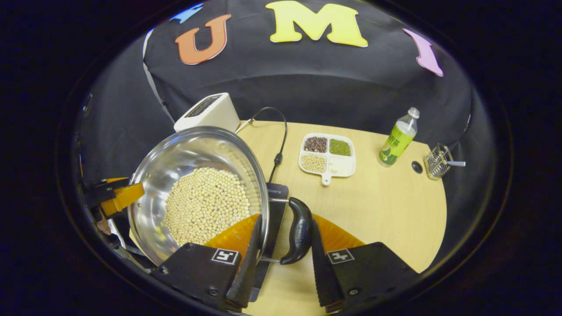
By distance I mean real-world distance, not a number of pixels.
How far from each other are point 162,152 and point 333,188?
1.317 ft

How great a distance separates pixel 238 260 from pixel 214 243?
31mm

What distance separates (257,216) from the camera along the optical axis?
0.14m

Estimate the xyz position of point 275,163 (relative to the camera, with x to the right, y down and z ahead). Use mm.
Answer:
(-18, 5, 392)

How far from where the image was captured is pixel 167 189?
21.5cm

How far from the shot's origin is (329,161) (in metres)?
0.38

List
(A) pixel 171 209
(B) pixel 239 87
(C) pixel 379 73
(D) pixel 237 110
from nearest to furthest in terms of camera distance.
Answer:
1. (A) pixel 171 209
2. (C) pixel 379 73
3. (B) pixel 239 87
4. (D) pixel 237 110

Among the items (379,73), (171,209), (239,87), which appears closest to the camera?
(171,209)

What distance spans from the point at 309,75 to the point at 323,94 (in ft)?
0.34

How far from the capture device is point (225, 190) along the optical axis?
0.708ft

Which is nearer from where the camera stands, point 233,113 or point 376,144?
point 376,144

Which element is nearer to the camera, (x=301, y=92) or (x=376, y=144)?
(x=376, y=144)

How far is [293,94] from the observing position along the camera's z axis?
520mm

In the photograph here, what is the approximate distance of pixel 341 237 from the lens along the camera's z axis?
90 mm

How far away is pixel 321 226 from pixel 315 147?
1.089ft

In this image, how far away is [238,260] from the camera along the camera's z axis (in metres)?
0.06

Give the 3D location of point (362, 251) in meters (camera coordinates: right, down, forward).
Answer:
(0.052, 0.066, 0.062)

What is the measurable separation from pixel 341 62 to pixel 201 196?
605 millimetres

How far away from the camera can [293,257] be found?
3.90 inches

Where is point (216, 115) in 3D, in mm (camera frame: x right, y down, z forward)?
(-199, -161, 377)

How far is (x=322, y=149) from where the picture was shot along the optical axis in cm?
40.8

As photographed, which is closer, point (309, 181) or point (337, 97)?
point (309, 181)

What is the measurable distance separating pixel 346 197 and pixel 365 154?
18.4cm
